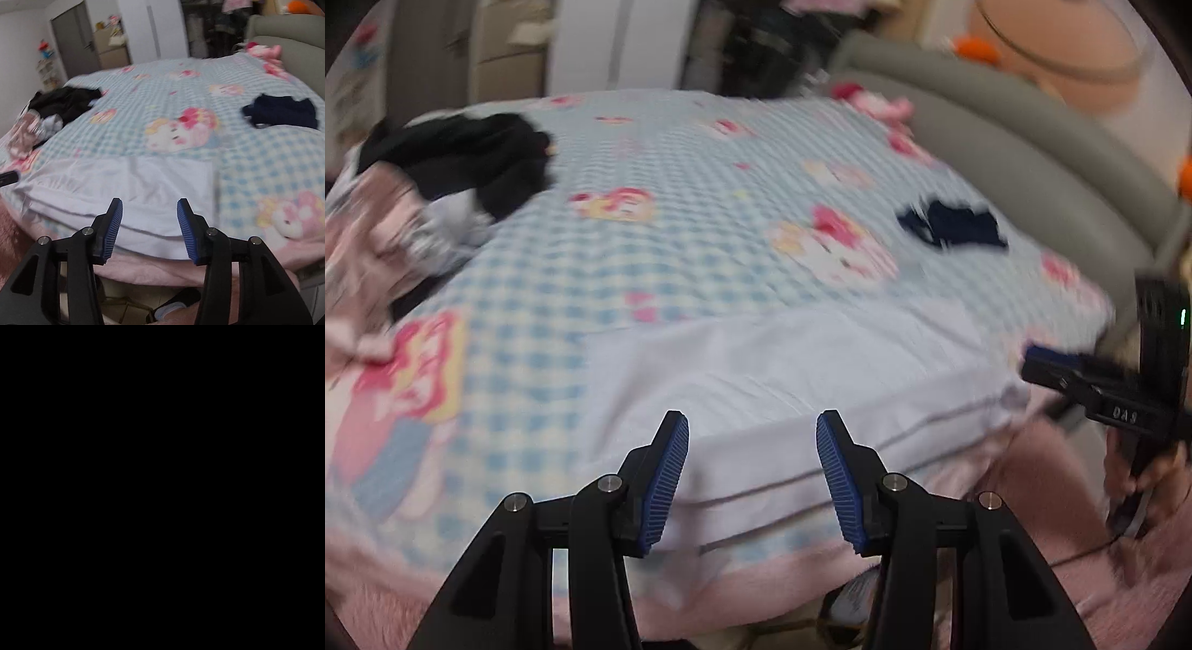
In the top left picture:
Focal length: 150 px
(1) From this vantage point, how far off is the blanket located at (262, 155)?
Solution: It's roughly 249 mm from the lens.
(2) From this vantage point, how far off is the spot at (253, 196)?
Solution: It's roughly 207 mm from the lens.
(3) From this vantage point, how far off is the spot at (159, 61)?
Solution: It's roughly 1128 mm from the lens.
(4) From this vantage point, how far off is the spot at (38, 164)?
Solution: It's roughly 344 mm from the lens.
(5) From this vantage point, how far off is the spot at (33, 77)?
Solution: It's roughly 1546 mm from the lens.
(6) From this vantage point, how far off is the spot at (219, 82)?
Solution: It's roughly 599 mm from the lens.
